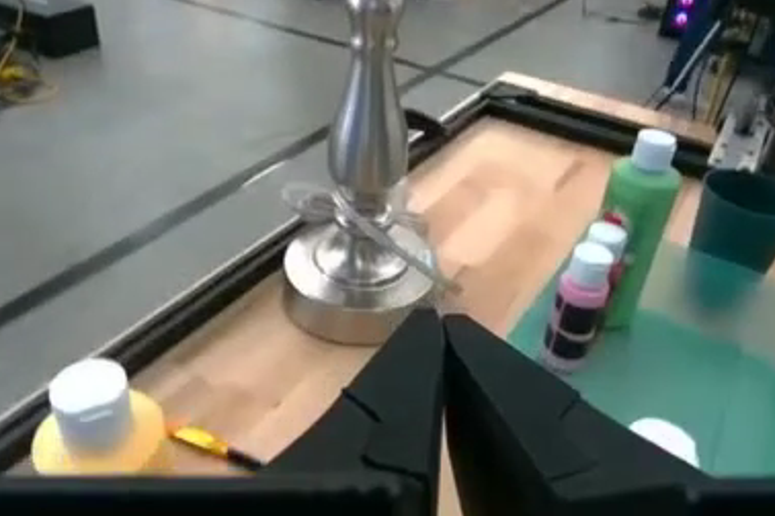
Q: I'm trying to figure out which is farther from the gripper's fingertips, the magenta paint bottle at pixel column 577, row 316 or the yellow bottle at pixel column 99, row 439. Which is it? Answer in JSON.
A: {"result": "magenta paint bottle"}
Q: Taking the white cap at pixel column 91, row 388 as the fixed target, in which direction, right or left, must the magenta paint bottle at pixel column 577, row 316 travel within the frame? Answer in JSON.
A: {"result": "left"}
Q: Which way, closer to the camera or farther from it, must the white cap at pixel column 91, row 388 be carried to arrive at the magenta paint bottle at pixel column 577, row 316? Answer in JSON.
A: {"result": "farther"}
